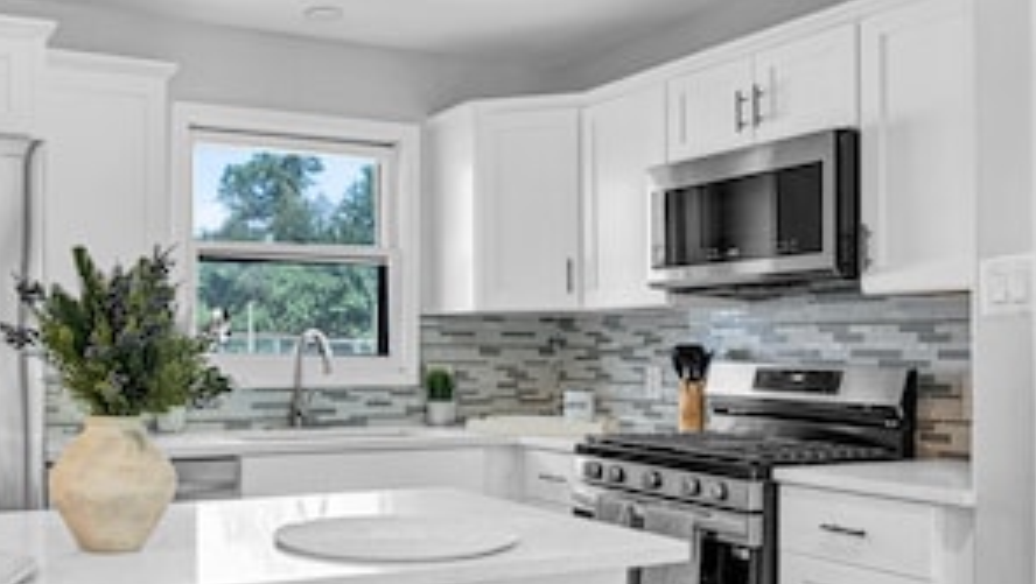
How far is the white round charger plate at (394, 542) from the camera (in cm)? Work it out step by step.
Edges: (272, 539), (518, 539)
Physical span ≈ 37.5 cm
Apparent span = 518 - 272 = 246 px
Focal length ≈ 1210 px
Distance = focal length · physical span / apparent span = 1210 · 37.5 / 246 = 184.5 cm
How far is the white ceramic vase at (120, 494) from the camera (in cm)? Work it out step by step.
Edges: (109, 416), (109, 554)
Physical span ≈ 19.9 cm
Apparent span = 554 - 416 = 138 px
Distance = focal length · physical span / apparent span = 1210 · 19.9 / 138 = 174.5 cm
